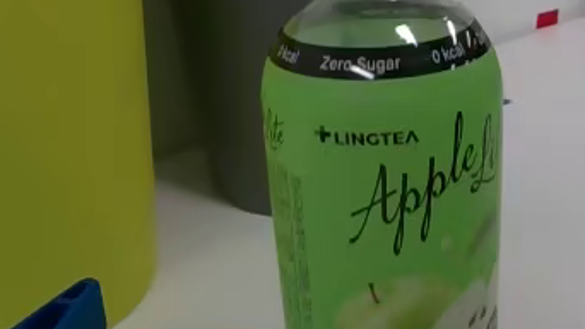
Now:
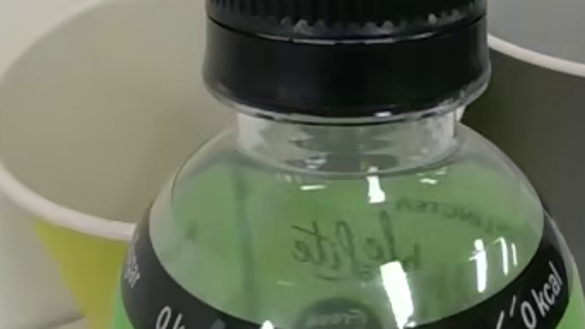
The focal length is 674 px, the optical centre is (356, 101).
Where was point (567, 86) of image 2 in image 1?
out of view
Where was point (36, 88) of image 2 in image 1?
out of view
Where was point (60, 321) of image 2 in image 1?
out of view
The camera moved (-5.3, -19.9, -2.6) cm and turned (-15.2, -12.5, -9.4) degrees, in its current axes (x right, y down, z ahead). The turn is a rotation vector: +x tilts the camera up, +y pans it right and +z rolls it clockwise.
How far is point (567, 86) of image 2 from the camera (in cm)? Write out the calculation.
Same point in image 1: out of view, so can't triangulate
Depth by eye ≈ 30.0 cm
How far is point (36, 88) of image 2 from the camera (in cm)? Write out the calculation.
Same point in image 1: out of view, so can't triangulate
Depth by eye ≈ 30.9 cm
